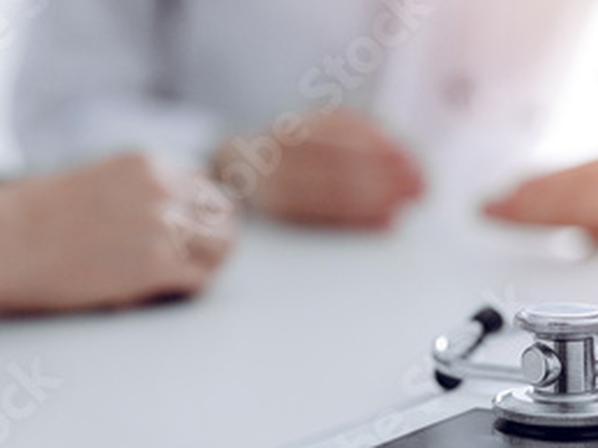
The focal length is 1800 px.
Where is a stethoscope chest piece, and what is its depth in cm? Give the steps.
Pixel: (562, 372)
Endpoints: (562, 428), (564, 303)
Span in the image = sqrt((564 - 562)**2 + (428 - 303)**2) = 125 px
Actual span ~ 3.8 cm
Distance = focal length * actual span / span in the image = 1800 * 3.8 / 125 = 54.7 cm
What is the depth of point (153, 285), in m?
0.767
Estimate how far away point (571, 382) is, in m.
0.550
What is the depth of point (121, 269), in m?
0.763
